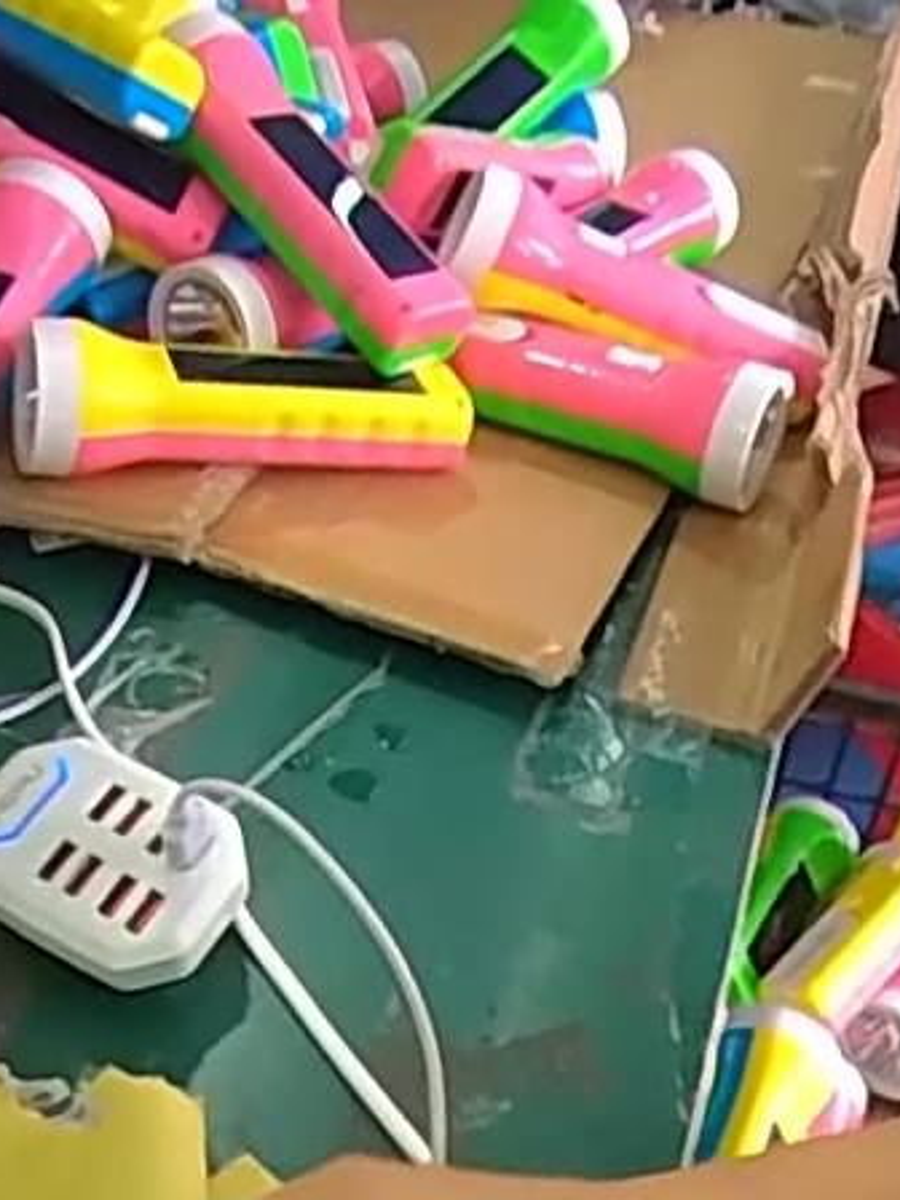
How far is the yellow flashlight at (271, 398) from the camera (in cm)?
56.0
